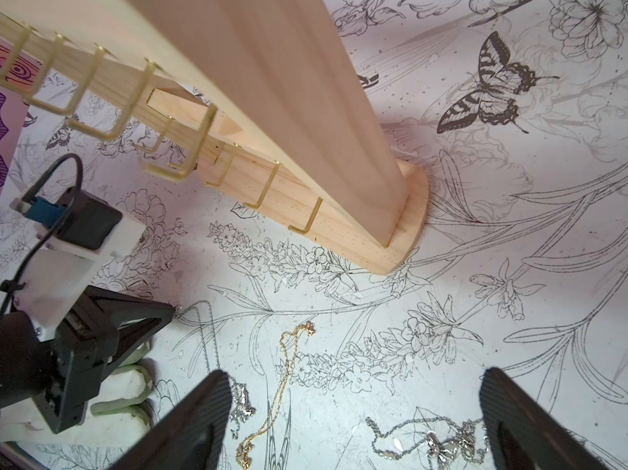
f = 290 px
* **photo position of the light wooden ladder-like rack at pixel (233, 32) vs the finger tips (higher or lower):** higher
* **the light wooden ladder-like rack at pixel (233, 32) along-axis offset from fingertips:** 1.4cm
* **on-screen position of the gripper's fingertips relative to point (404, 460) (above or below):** above
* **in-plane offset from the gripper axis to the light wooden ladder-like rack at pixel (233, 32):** left: 2.8cm, up: 9.4cm
